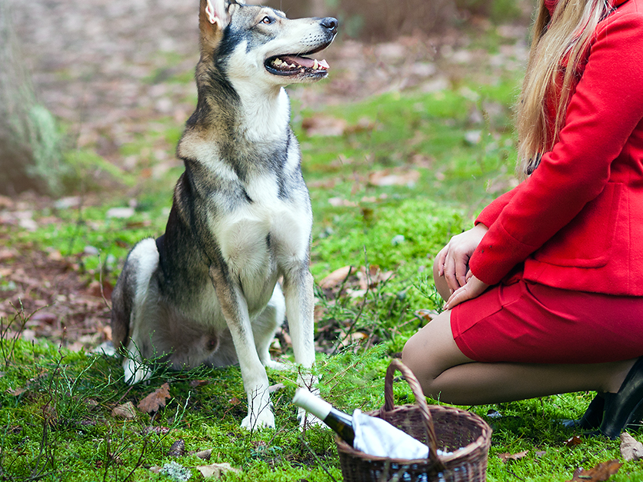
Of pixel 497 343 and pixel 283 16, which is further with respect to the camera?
pixel 283 16

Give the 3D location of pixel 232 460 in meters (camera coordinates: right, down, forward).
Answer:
(-0.35, 0.86, 3.26)

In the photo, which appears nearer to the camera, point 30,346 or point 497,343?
point 497,343

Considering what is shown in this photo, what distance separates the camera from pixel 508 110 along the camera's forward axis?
7.23 meters

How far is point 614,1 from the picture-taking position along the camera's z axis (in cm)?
267

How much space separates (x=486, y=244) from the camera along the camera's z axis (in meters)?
2.96

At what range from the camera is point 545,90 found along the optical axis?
300 cm

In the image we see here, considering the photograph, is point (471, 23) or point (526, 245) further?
point (471, 23)

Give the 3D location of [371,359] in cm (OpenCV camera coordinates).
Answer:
(23, 55, 381)

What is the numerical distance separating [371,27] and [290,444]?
7.18 metres

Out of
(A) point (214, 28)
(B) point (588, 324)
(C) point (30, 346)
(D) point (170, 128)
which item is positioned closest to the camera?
(B) point (588, 324)

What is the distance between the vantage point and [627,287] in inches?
108

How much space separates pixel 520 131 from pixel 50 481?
223cm

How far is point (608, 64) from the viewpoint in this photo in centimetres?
261

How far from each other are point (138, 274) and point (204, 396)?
27.7 inches

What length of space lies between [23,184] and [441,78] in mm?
4441

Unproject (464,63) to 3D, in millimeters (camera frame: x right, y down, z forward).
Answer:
(1577, -1963, 8751)

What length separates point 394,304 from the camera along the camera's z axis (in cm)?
441

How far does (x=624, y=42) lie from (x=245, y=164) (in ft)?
5.46

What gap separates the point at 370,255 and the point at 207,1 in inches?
78.3

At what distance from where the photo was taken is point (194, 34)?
10.9 m

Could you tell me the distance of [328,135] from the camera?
733cm

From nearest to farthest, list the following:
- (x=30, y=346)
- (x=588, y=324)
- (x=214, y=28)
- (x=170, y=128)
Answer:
(x=588, y=324)
(x=214, y=28)
(x=30, y=346)
(x=170, y=128)
